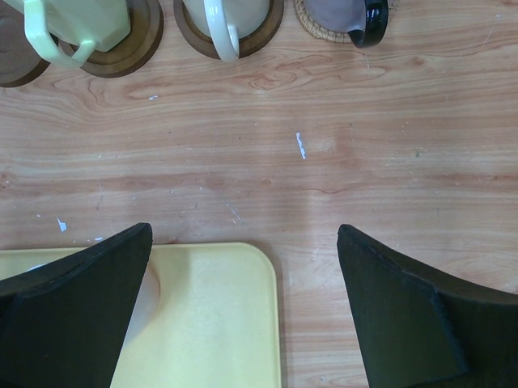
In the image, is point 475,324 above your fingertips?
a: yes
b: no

b

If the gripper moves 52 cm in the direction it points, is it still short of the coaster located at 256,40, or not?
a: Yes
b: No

b

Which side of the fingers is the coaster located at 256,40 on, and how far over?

right by 0.6 cm

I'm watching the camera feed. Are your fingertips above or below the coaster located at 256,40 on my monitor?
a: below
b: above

a

